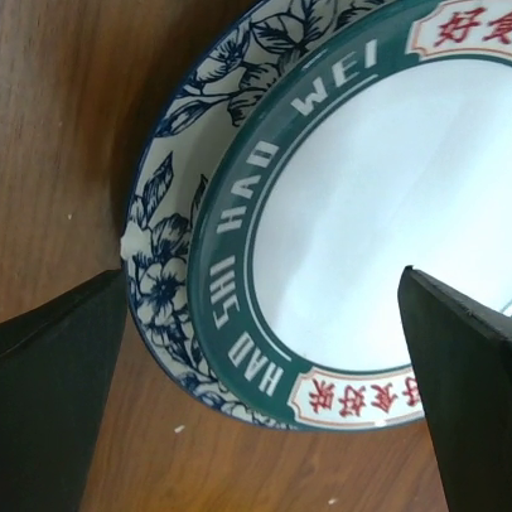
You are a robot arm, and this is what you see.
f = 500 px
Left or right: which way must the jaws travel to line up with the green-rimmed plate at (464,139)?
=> right
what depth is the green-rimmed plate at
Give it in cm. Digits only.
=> 19.0
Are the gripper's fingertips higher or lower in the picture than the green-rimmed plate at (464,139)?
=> lower
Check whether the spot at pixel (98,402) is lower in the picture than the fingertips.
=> yes
